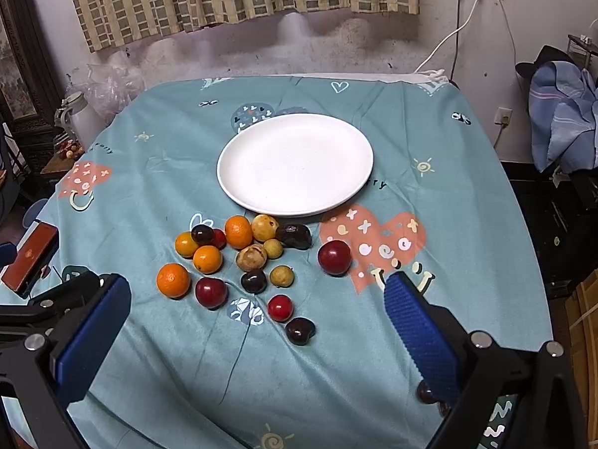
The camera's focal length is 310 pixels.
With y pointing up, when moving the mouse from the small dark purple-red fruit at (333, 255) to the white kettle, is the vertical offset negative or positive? positive
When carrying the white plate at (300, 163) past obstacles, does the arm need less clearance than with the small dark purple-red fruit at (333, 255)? no
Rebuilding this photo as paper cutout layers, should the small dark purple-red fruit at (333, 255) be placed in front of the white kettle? yes
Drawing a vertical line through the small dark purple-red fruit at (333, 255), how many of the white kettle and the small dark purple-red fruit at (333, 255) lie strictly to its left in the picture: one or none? one
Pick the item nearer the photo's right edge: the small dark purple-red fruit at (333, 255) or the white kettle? the small dark purple-red fruit
